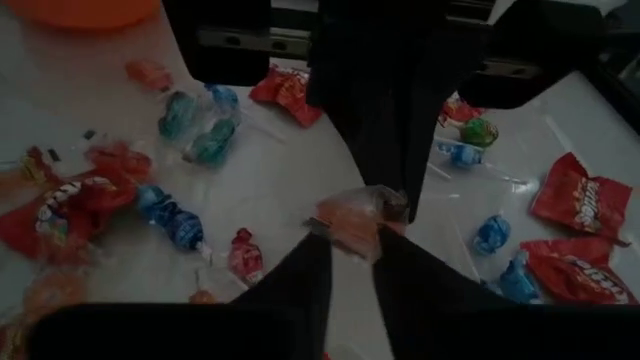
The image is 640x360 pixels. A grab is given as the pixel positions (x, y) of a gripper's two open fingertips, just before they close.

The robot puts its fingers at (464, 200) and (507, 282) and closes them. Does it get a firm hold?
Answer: No

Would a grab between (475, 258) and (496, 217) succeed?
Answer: Yes

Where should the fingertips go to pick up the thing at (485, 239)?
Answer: [[462, 234], [514, 239]]

